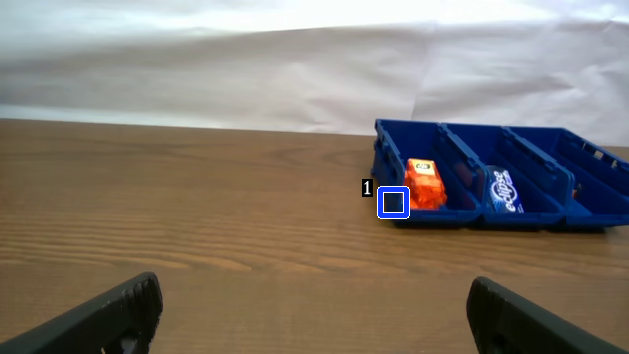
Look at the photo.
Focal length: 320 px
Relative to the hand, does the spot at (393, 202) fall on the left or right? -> right
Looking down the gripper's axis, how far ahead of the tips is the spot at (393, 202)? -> 0.277 meters
